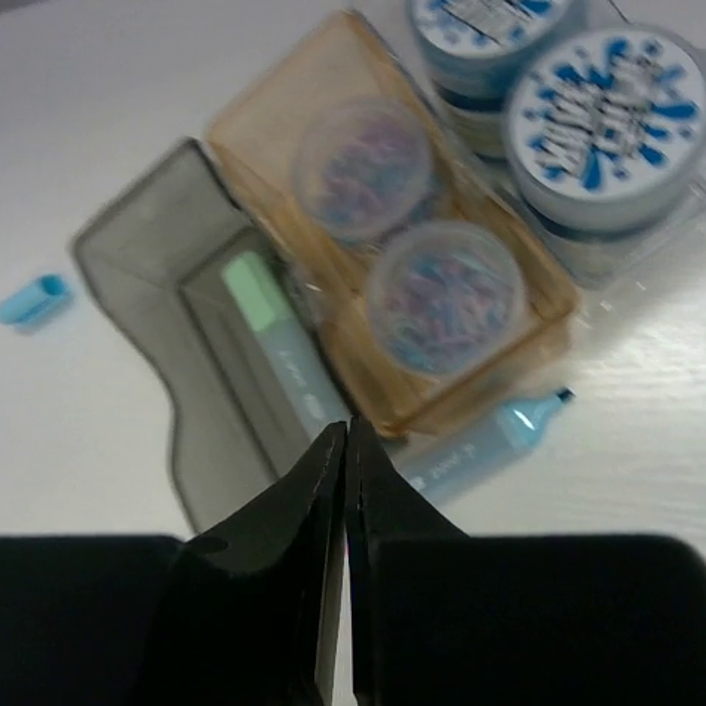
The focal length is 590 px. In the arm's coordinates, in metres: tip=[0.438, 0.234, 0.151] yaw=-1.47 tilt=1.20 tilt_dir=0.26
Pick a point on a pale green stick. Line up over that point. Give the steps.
Pale green stick: at (254, 285)
Spot straight below the gripper: (455, 475)
Gap right in the image ≈ -0.088 m
Gap up in the image ≈ 0.091 m
Image right, in the arm's axes = (cos(yaw), sin(yaw)) = (cos(-1.47), sin(-1.47)) = (0.101, -0.995)
Image up, in the arm's axes = (-sin(yaw), cos(yaw)) = (0.995, 0.101)
Move = gap right · image right + gap up · image up = -0.088 · (0.101, -0.995) + 0.091 · (0.995, 0.101) = (0.082, 0.097) m
New position = tip + move = (0.438, 0.234) + (0.082, 0.097) = (0.520, 0.331) m
Distance to move = √(0.082² + 0.097²) = 0.127 m
Lined up already (within 0.02 m)? 0.127 ≥ 0.02, so no
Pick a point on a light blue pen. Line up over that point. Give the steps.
Light blue pen: at (494, 442)
Spot straight below the gripper: (455, 475)
Gap right in the image ≈ 0.018 m
Gap up in the image ≈ 0.011 m
Image right, in the arm's axes = (cos(yaw), sin(yaw)) = (cos(-1.47), sin(-1.47)) = (0.101, -0.995)
Image up, in the arm's axes = (-sin(yaw), cos(yaw)) = (0.995, 0.101)
Move = gap right · image right + gap up · image up = 0.018 · (0.101, -0.995) + 0.011 · (0.995, 0.101) = (0.013, -0.017) m
New position = tip + move = (0.438, 0.234) + (0.013, -0.017) = (0.451, 0.217) m
Distance to move = √(0.013² + (-0.017)²) = 0.021 m
Lined up already (within 0.02 m)? 0.021 ≥ 0.02, so no
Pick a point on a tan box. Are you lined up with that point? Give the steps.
Tan box: at (522, 350)
Spot straight below the gripper: (455, 475)
Gap right in the image ≈ 0.039 m
Gap up in the image ≈ 0.033 m
Image right, in the arm's axes = (cos(yaw), sin(yaw)) = (cos(-1.47), sin(-1.47)) = (0.101, -0.995)
Image up, in the arm's axes = (-sin(yaw), cos(yaw)) = (0.995, 0.101)
Move = gap right · image right + gap up · image up = 0.039 · (0.101, -0.995) + 0.033 · (0.995, 0.101) = (0.037, -0.035) m
New position = tip + move = (0.438, 0.234) + (0.037, -0.035) = (0.475, 0.199) m
Distance to move = √(0.037² + (-0.035)²) = 0.051 m
Lined up (within 0.02 m)? 0.051 ≥ 0.02, so no
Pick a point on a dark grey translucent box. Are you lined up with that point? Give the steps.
Dark grey translucent box: at (137, 289)
Spot straight below the gripper: (455, 475)
Gap right in the image ≈ -0.146 m
Gap up in the image ≈ 0.093 m
Image right, in the arm's axes = (cos(yaw), sin(yaw)) = (cos(-1.47), sin(-1.47)) = (0.101, -0.995)
Image up, in the arm's axes = (-sin(yaw), cos(yaw)) = (0.995, 0.101)
Move = gap right · image right + gap up · image up = -0.146 · (0.101, -0.995) + 0.093 · (0.995, 0.101) = (0.078, 0.155) m
New position = tip + move = (0.438, 0.234) + (0.078, 0.155) = (0.516, 0.389) m
Distance to move = √(0.078² + 0.155²) = 0.174 m
Lined up (within 0.02 m)? 0.174 ≥ 0.02, so no
